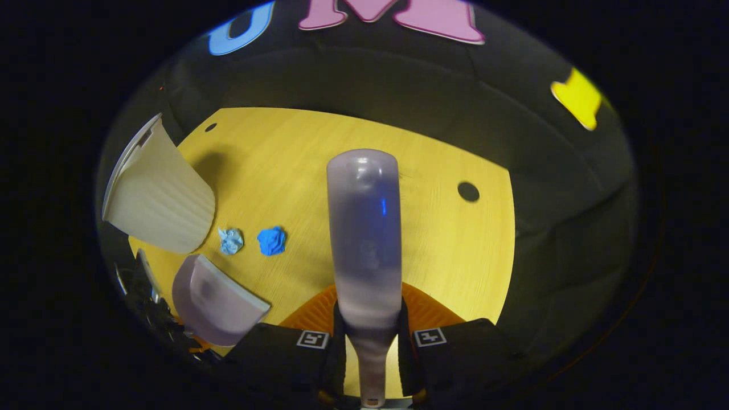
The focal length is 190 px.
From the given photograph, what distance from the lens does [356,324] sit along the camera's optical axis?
89mm

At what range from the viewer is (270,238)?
0.835 feet

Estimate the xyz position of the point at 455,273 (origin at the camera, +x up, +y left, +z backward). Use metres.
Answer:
(-0.122, -0.151, -0.263)

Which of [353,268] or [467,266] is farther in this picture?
[467,266]

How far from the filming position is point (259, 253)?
256mm

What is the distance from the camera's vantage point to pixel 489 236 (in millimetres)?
298

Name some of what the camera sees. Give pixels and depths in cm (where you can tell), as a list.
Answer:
- dark wad [271,241]: 25.3 cm
- bin [156,196]
- dustpan [213,302]
- pale wad [230,241]: 24.7 cm
- small broom [364,233]: 8.5 cm

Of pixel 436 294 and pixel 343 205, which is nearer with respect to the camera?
pixel 343 205

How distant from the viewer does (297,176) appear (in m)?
0.326

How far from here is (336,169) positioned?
0.087 m

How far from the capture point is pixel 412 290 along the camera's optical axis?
11.4cm

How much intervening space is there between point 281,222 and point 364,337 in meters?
0.249

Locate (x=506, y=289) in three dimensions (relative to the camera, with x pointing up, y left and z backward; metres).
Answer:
(-0.182, -0.281, -0.249)

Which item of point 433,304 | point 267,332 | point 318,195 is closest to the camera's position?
point 267,332

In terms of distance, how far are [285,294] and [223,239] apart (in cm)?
15.8

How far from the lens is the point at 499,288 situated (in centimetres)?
25.0

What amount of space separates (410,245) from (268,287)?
0.240 meters

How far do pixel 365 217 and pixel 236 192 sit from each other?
0.342 metres
